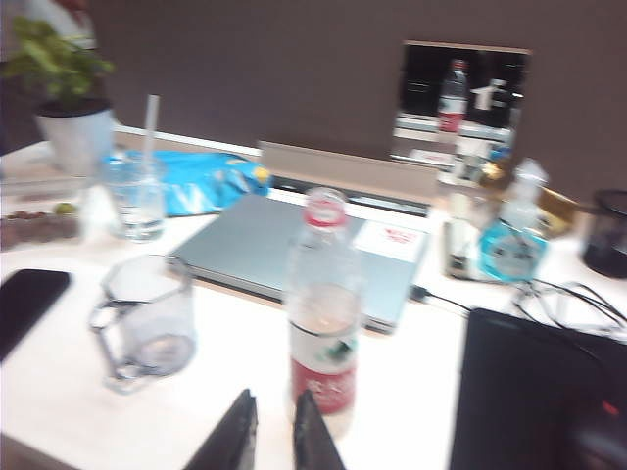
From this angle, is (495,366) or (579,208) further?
(579,208)

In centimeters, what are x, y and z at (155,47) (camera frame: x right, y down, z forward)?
(-34.4, -39.1, 94.0)

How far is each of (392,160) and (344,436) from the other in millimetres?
578

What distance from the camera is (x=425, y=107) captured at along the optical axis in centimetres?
80.1

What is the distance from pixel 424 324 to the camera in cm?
53.1

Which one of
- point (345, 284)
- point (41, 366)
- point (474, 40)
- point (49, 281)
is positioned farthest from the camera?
point (474, 40)

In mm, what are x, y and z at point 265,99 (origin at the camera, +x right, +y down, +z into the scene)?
(-110, -273, 906)

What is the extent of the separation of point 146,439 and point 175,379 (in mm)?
67

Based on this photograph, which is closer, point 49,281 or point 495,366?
point 495,366

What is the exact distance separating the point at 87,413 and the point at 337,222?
30.5cm

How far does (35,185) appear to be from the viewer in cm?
77.8

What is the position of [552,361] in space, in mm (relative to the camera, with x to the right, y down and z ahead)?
(250, 138, 482)

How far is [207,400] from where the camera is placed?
0.43m

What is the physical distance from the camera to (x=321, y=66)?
0.83 meters

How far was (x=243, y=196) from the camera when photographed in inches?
30.24

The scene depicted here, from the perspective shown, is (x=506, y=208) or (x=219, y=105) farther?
(x=219, y=105)

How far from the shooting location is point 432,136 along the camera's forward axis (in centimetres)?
82.5

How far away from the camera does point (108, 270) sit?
610 mm

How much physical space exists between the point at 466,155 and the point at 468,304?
356 millimetres

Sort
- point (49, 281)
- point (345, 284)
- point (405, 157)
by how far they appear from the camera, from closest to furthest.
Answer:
point (345, 284)
point (49, 281)
point (405, 157)

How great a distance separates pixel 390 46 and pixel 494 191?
322 mm

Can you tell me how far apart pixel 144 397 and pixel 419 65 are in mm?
656

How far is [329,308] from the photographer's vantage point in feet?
1.06
